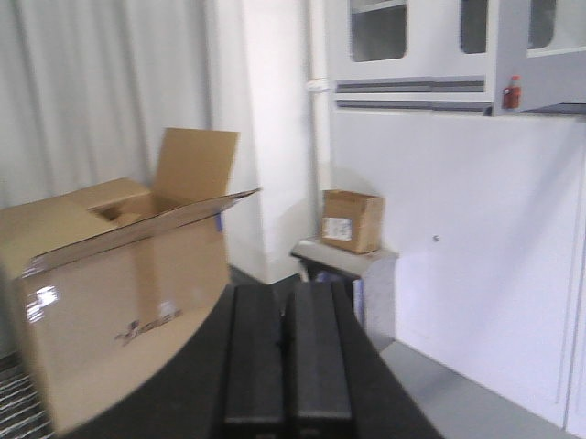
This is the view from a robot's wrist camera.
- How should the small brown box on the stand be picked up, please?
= Grip opposite sides gently, without crushing it.
- Where along the depth axis is the surface at <371, 74>, counting from the camera? (Unit: feet)
= 4.9
- Tell me the distance between the camera and the surface at <420, 176>. (Unit: feet)
= 4.7
- Is the gap between the camera and the surface at <399, 153> smaller than 8 feet?
= yes
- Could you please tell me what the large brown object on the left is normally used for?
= Packing, storing or shipping goods.
- Check if the cabinet at <412, 82> is closer to camera than the surface at <395, 349>.
= yes
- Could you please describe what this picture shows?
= A dark gripper points into a pale room with a large open cardboard box on the left, a smaller brown box on a stand further back, and white panels and cabinets on the right.
